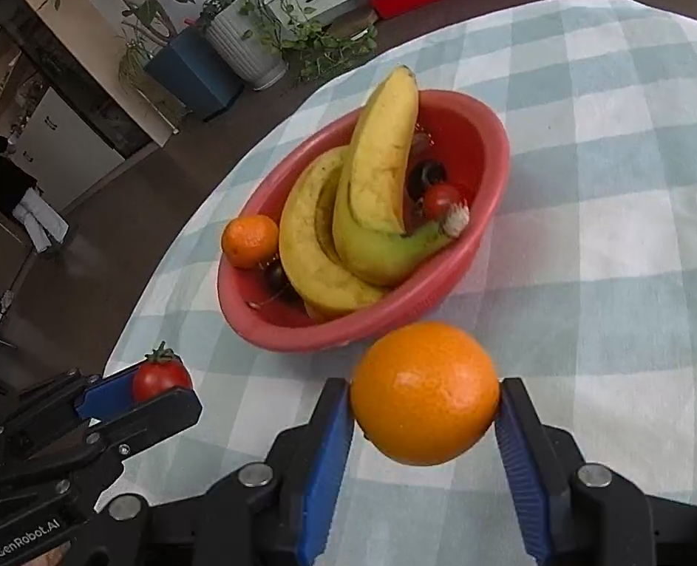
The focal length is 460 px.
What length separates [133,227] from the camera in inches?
89.36

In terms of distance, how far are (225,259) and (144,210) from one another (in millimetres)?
2327

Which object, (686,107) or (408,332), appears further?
(686,107)

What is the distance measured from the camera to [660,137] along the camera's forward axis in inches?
8.24

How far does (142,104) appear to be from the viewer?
104.31 inches

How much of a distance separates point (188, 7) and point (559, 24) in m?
2.43

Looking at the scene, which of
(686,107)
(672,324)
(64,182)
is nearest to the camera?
(672,324)

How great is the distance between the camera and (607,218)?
0.21m

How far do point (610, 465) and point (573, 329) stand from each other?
0.217 feet

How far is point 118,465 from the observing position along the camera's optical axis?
0.486ft

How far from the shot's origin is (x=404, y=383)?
100mm

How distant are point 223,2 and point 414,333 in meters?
2.33

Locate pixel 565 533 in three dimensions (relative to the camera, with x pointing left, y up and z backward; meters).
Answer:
(-0.035, -0.043, -0.061)

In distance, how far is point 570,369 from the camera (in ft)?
0.58

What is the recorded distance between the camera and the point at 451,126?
25.9 cm

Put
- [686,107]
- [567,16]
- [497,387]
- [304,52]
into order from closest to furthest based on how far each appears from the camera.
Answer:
[497,387], [686,107], [567,16], [304,52]

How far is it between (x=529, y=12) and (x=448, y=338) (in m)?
0.42

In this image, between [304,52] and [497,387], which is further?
[304,52]

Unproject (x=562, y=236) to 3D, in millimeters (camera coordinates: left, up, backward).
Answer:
(-111, 24, -217)

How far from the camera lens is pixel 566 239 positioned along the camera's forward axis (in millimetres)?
215

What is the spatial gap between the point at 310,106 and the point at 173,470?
40.7 centimetres

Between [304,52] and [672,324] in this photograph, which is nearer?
[672,324]

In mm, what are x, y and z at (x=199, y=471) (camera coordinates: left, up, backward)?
(105, -127, -280)
